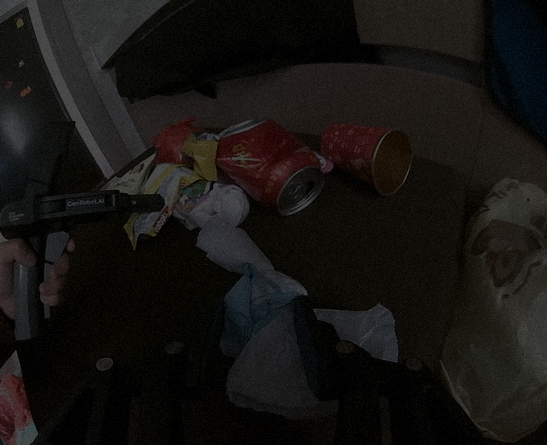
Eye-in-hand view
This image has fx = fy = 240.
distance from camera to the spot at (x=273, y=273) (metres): 0.13
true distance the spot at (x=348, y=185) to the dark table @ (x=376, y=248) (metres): 0.09
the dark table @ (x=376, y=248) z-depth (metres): 0.18
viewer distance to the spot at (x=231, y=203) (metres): 0.20
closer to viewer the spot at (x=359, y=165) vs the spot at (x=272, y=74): spot at (x=359, y=165)
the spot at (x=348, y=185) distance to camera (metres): 0.24
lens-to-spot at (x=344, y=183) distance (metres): 0.24
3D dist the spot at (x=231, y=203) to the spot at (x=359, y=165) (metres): 0.12
